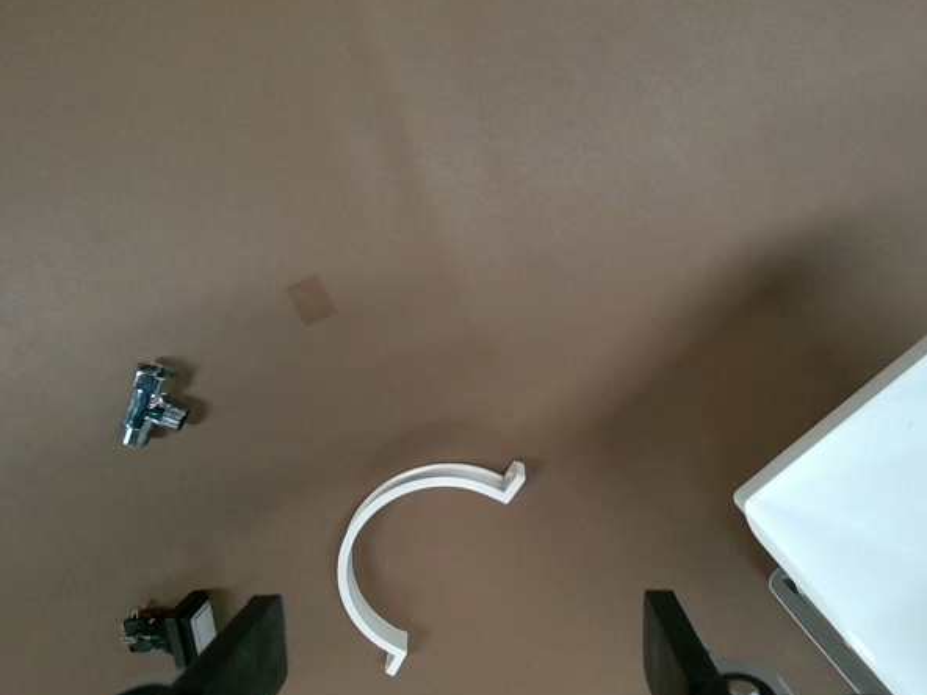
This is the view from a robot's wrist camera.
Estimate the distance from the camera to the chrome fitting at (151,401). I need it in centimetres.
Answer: 40.5
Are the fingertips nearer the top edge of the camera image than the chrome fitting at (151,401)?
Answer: no
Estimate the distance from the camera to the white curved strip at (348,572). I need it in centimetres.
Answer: 45.6
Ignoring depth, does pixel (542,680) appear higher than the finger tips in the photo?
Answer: no
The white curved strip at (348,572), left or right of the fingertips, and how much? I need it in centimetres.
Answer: left 10.9
